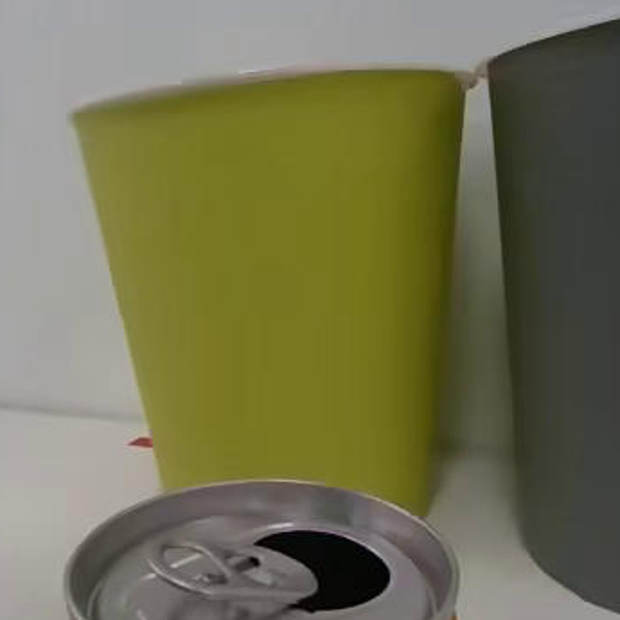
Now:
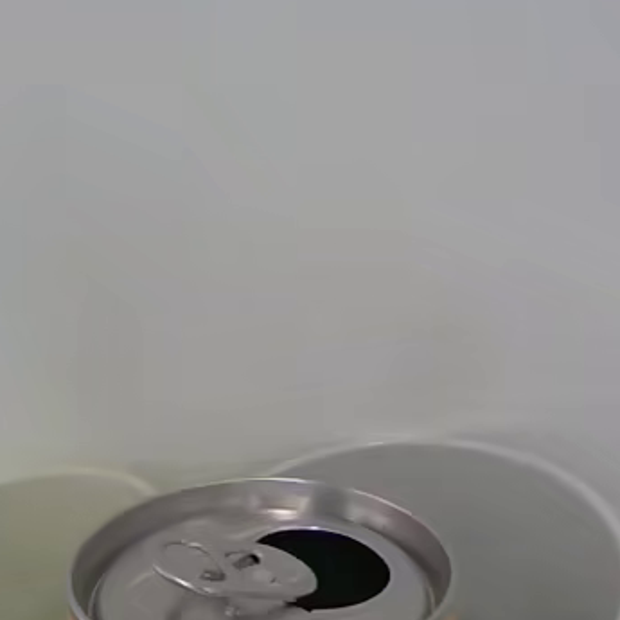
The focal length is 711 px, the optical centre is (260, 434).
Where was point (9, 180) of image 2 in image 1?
out of view
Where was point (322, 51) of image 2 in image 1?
out of view
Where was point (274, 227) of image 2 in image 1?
out of view
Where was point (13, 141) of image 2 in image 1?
out of view
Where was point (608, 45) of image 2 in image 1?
out of view
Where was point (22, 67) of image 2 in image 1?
out of view
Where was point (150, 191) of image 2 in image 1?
out of view
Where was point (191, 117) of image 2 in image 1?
out of view
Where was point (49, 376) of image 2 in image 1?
out of view
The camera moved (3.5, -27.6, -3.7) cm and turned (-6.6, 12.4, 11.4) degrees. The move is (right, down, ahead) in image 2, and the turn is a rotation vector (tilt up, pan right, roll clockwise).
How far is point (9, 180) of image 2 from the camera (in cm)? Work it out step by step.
Match in image 1: out of view, so can't triangulate
Estimated depth ~ 36.8 cm
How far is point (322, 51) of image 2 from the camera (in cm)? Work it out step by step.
Match in image 1: out of view, so can't triangulate
Estimated depth ~ 31.2 cm
